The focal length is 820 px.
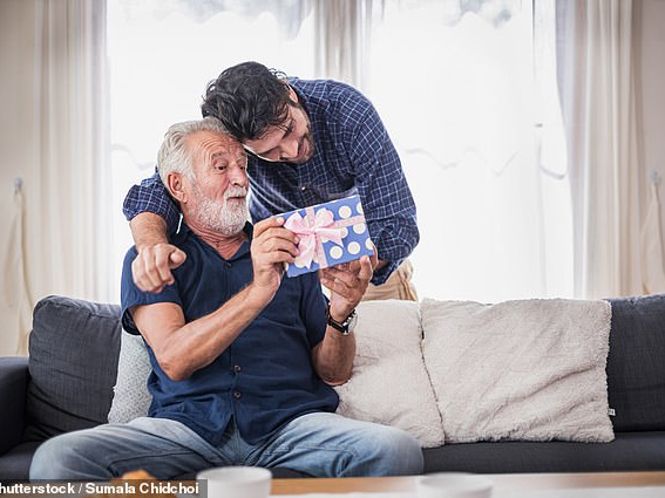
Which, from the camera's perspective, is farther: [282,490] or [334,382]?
[334,382]

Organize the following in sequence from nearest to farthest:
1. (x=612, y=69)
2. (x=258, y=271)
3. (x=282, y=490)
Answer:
(x=282, y=490) → (x=258, y=271) → (x=612, y=69)

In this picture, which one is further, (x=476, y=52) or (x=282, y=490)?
(x=476, y=52)

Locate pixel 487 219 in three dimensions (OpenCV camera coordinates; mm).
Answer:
(634, -120, 3369)

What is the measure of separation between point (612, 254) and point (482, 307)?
1.17 metres

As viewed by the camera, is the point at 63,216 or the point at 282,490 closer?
the point at 282,490

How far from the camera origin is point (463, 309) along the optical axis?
7.81ft

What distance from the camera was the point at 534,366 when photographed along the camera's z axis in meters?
2.23

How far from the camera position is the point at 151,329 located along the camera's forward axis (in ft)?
6.33

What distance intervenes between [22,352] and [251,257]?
172cm

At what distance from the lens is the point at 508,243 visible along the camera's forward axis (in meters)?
3.36

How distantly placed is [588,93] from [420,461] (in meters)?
2.09

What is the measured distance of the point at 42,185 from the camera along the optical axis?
3372mm

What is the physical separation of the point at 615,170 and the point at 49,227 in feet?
7.56

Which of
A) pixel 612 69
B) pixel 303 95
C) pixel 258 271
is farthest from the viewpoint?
pixel 612 69

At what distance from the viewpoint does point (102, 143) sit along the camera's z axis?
133 inches

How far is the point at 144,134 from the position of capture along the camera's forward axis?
11.1ft

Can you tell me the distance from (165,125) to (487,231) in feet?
4.56

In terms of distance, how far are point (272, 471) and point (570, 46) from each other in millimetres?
2320

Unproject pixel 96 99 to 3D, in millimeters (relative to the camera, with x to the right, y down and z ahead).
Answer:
(-960, -612, 3365)

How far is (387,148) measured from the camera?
227 centimetres

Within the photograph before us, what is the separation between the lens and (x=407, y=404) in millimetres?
2180

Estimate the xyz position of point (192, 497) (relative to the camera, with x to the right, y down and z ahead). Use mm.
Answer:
(-219, 389, 1292)
